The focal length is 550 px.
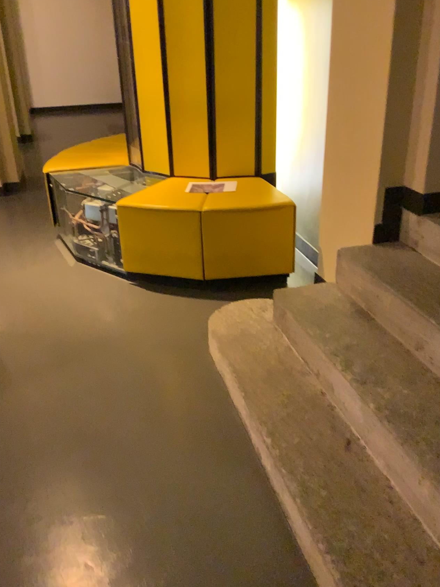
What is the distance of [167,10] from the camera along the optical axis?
3137 millimetres

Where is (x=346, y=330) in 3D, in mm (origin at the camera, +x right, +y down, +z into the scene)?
(485, 141, 2118)

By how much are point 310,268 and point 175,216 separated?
0.95m

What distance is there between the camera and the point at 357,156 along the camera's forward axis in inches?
99.9

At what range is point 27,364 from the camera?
2519 mm

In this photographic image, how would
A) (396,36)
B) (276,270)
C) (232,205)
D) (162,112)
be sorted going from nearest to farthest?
(396,36) → (232,205) → (276,270) → (162,112)

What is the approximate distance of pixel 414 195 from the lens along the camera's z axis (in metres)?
2.31

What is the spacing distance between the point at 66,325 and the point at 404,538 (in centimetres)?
193

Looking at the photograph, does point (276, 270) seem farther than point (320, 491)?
Yes

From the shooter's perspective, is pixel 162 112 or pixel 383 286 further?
pixel 162 112

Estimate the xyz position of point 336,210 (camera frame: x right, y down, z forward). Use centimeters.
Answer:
(58, -41, 273)

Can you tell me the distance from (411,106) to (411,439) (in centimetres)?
135

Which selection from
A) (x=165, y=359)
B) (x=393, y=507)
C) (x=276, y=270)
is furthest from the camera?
(x=276, y=270)

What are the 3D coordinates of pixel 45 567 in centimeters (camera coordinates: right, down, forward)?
(-49, 77, 158)

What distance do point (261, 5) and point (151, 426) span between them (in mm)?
2387

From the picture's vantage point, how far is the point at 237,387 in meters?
2.11

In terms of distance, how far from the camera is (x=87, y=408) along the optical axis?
2.23m

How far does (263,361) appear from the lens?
2.24m

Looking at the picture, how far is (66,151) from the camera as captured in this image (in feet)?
13.4

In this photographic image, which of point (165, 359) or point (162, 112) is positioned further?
point (162, 112)

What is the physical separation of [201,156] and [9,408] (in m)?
1.93

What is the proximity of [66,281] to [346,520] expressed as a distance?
2.31 m

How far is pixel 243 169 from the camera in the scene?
346 centimetres
